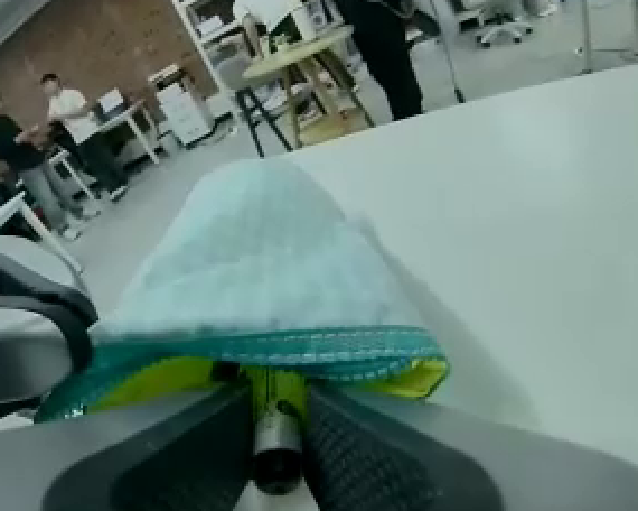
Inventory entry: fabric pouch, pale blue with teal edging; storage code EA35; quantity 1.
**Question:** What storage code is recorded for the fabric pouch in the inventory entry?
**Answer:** The recorded storage code is EA35.

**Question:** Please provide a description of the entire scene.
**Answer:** In the foreground, dark gripper fingers are positioned around a slender object with a metallic band and a dark end, at the opening of a pale blue fabric pouch with teal edging and a yellow-green interior. The pouch lies on a white table. Behind it is a room with several people standing, a round wooden table, white desks and a brown wall.

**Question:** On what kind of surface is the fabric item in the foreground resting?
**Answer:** It is resting on a smooth, plain white tabletop.

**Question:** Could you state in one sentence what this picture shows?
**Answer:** The picture shows a gripper at the opening of a pale blue fabric pouch on a white table, with people and furniture in the room beyond.

**Question:** What distance is the point at (271, 462) from the camera at? Measure in feet. Just the number.
**Answer:** 0.3

**Question:** If I'm looking through this camera, how far away is the surface at (366, 122)? Measure in feet. Just the number.
**Answer:** 5.9

